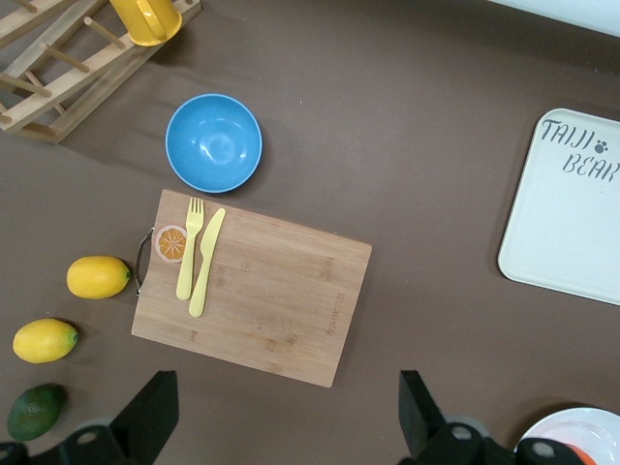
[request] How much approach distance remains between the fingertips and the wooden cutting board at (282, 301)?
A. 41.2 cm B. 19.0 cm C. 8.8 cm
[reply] A.
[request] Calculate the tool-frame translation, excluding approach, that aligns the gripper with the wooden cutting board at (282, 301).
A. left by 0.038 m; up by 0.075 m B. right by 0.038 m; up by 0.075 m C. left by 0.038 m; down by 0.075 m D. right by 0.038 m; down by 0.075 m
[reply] C.
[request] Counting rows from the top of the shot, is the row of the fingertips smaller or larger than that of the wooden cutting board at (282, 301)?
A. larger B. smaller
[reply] A.
